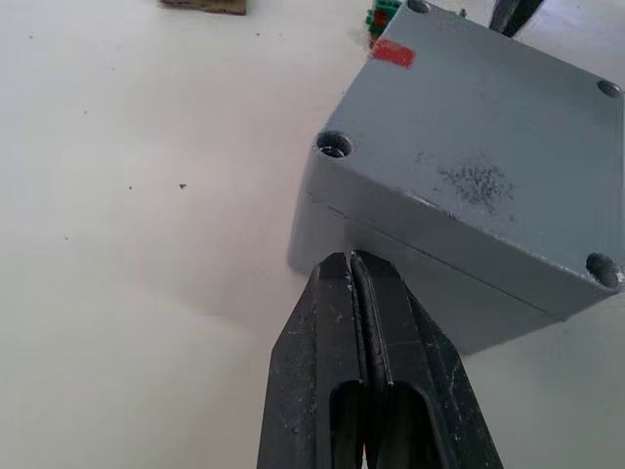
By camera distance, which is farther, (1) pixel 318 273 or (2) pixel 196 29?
(2) pixel 196 29

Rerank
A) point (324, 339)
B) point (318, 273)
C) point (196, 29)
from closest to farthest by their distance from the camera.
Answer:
1. point (324, 339)
2. point (318, 273)
3. point (196, 29)

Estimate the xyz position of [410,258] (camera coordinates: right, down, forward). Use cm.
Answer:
(2.2, 0.6, 9.0)

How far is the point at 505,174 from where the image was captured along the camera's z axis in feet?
0.275

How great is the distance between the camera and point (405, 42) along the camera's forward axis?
0.103m

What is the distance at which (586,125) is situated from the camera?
3.92 inches

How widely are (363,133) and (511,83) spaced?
0.166ft

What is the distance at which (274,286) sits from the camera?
123 millimetres

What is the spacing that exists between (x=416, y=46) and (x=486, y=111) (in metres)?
0.027

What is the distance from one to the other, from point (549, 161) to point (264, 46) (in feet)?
0.471

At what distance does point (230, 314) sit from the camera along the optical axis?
0.117 metres

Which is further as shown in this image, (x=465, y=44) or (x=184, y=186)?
(x=184, y=186)

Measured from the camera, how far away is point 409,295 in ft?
0.259

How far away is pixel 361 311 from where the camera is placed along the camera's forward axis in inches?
2.99

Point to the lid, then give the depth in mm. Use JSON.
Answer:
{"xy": [487, 147], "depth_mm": 87}

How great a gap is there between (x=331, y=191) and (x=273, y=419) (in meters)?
0.046

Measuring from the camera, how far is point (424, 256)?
0.088 meters

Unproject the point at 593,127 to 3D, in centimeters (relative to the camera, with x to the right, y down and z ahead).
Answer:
(7.3, -2.8, 10.0)
